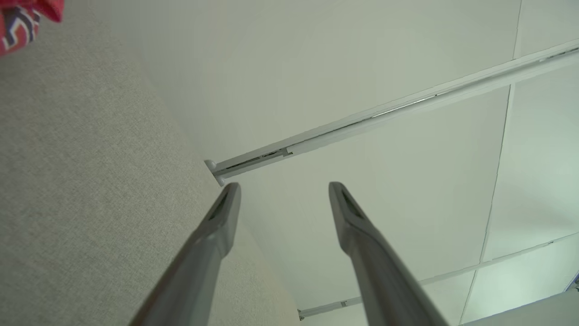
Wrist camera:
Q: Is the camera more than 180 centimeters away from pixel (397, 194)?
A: no
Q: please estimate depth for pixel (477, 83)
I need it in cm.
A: 66.8 centimeters
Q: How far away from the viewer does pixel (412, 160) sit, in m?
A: 0.821 meters
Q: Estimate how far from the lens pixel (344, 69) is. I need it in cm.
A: 64.3 centimeters
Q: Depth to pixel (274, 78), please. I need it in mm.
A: 638 millimeters
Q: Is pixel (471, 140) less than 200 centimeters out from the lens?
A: yes
